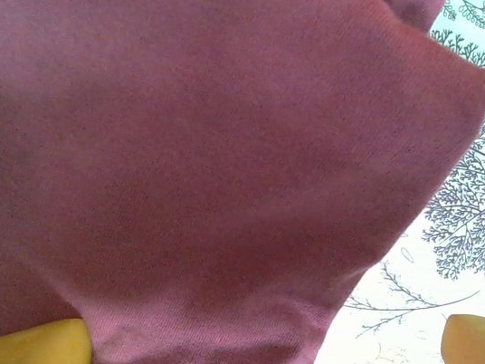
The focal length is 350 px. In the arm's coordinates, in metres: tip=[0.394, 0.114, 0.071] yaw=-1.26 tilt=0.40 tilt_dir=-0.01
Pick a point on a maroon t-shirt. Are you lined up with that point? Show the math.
Maroon t-shirt: at (202, 168)
Going straight down, the gripper lands at: (256, 304)
Error right in the image ≈ -0.016 m
Error up in the image ≈ 0.045 m
Image right, in the arm's axes = (cos(yaw), sin(yaw)) = (cos(-1.26), sin(-1.26)) = (0.306, -0.952)
Image up, in the arm's axes = (-sin(yaw), cos(yaw)) = (0.952, 0.306)
Move = error right × image right + error up × image up = -0.016 × (0.306, -0.952) + 0.045 × (0.952, 0.306) = (0.038, 0.029) m
New position = tip + move = (0.394, 0.114) + (0.038, 0.029) = (0.432, 0.143) m
Length of the move = √(0.038² + 0.029²) = 0.048 m
Lined up (within 0.02 m)? 0.048 ≥ 0.02, so no
